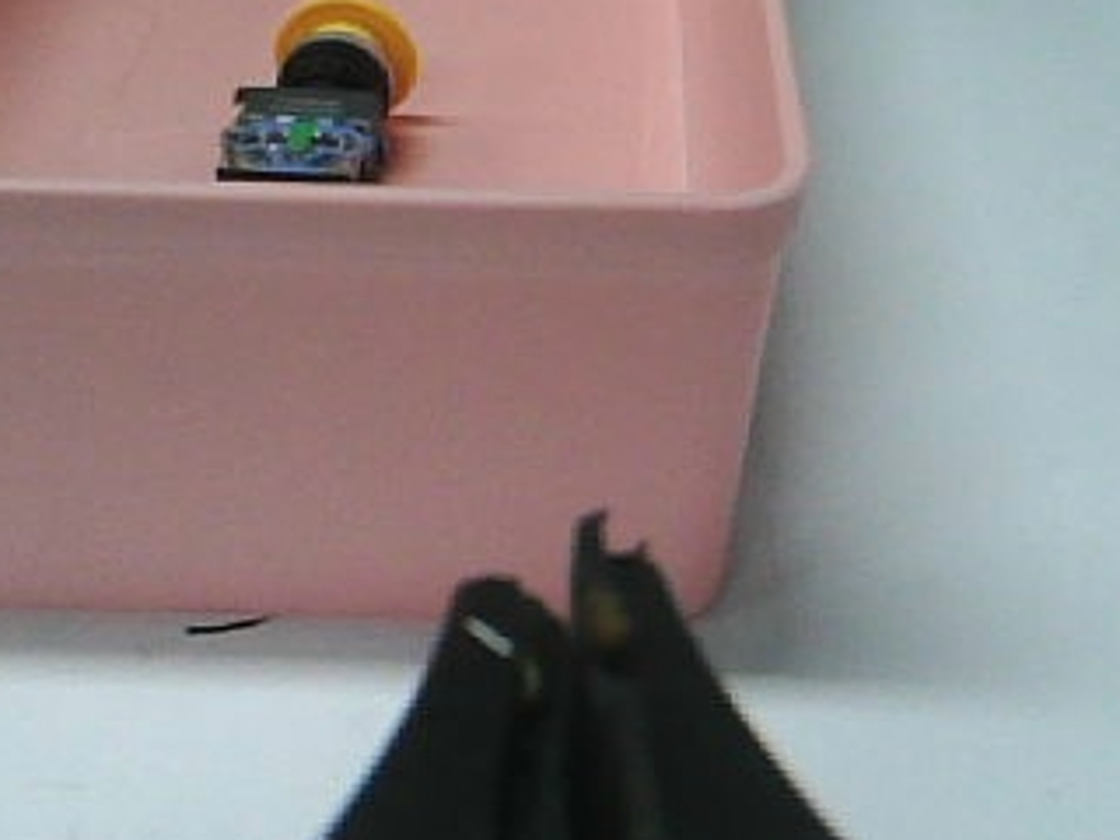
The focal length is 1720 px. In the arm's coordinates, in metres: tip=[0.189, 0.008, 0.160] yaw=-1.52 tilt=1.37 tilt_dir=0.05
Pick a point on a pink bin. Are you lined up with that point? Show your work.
Pink bin: at (127, 344)
Spot straight below the gripper: below the image
Error right in the image ≈ -0.072 m
Error up in the image ≈ 0.147 m
Image right, in the arm's axes = (cos(yaw), sin(yaw)) = (cos(-1.52), sin(-1.52)) = (0.051, -0.999)
Image up, in the arm's axes = (-sin(yaw), cos(yaw)) = (0.999, 0.051)
Move = error right · image right + error up · image up = -0.072 · (0.051, -0.999) + 0.147 · (0.999, 0.051) = (0.143, 0.079) m
Target = tip + move = (0.189, 0.008) + (0.143, 0.079) = (0.332, 0.087) m
Length of the move = √(0.143² + 0.079²) = 0.163 m
Lined up (within 0.02 m)? 0.163 ≥ 0.02, so no
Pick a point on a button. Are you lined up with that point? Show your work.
Button: at (327, 85)
Spot straight below the gripper: below the image
Error right in the image ≈ -0.059 m
Error up in the image ≈ 0.306 m
Image right, in the arm's axes = (cos(yaw), sin(yaw)) = (cos(-1.52), sin(-1.52)) = (0.051, -0.999)
Image up, in the arm's axes = (-sin(yaw), cos(yaw)) = (0.999, 0.051)
Move = error right · image right + error up · image up = -0.059 · (0.051, -0.999) + 0.306 · (0.999, 0.051) = (0.303, 0.075) m
Target = tip + move = (0.189, 0.008) + (0.303, 0.075) = (0.492, 0.083) m
Length of the move = √(0.303² + 0.075²) = 0.312 m
Lined up (within 0.02 m)? 0.312 ≥ 0.02, so no
